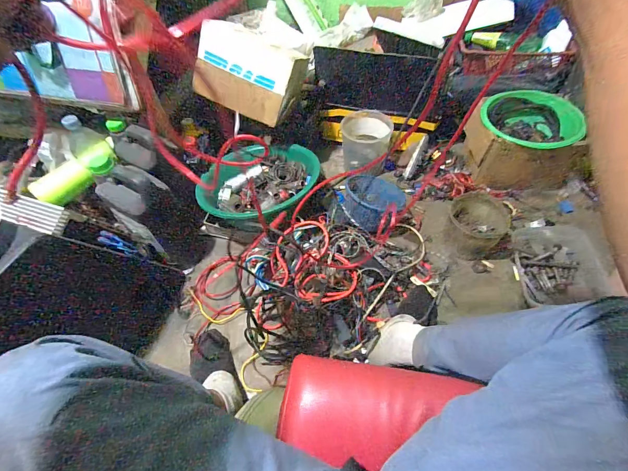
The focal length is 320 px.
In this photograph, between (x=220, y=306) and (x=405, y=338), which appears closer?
(x=405, y=338)

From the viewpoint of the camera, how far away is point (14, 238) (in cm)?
52.5

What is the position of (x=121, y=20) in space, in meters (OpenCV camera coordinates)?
(-0.446, -0.497, 0.757)

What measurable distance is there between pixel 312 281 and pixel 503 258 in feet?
1.665

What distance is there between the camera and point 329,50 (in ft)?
3.327

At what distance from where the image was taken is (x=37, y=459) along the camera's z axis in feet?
0.917

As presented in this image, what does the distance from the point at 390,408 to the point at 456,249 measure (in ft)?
1.781

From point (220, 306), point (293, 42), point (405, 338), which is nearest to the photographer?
point (405, 338)

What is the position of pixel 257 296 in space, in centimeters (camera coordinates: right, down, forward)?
(-14.0, 15.3, 81.2)

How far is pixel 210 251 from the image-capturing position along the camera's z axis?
3.135 feet

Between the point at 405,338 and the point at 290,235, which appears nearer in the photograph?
the point at 405,338

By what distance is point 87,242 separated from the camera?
678 mm

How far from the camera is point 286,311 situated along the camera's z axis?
804 millimetres

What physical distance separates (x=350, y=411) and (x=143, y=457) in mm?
304

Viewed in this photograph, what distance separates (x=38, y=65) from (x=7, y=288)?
559 millimetres

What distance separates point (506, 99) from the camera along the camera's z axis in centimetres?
92.3

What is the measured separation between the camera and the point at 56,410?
296 mm

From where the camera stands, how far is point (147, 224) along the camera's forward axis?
82.3 cm

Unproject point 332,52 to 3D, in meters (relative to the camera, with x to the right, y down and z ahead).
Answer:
(0.060, -0.574, 1.017)

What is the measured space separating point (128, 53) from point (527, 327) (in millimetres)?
1016

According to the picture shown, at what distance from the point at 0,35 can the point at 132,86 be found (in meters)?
0.601

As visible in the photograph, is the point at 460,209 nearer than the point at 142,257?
No

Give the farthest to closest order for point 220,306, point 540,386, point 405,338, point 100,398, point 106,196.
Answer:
point 220,306 > point 106,196 > point 405,338 > point 540,386 > point 100,398
